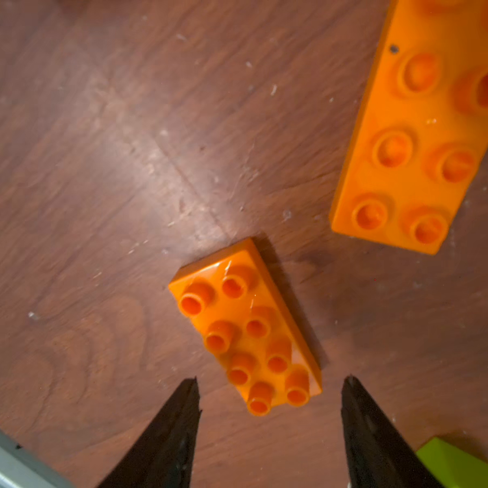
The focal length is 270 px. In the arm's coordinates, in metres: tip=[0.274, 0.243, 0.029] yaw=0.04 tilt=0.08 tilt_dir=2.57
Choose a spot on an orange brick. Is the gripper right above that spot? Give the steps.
Orange brick: pixel (244, 325)
Going straight down, the gripper lands at: (275, 377)
Error right in the image ≈ -0.011 m
Error up in the image ≈ 0.023 m
Image right, in the arm's axes = (cos(yaw), sin(yaw)) = (cos(0.04), sin(0.04)) = (0.999, 0.040)
Image up, in the arm's axes = (-sin(yaw), cos(yaw)) = (-0.040, 0.999)
Move = error right × image right + error up × image up = -0.011 × (0.999, 0.040) + 0.023 × (-0.040, 0.999) = (-0.012, 0.023) m
Goal = tip + move = (0.274, 0.243) + (-0.012, 0.023) = (0.262, 0.266) m
Length of the move = √((-0.012)² + 0.023²) = 0.026 m
Lined up (within 0.02 m)? 0.026 ≥ 0.02, so no
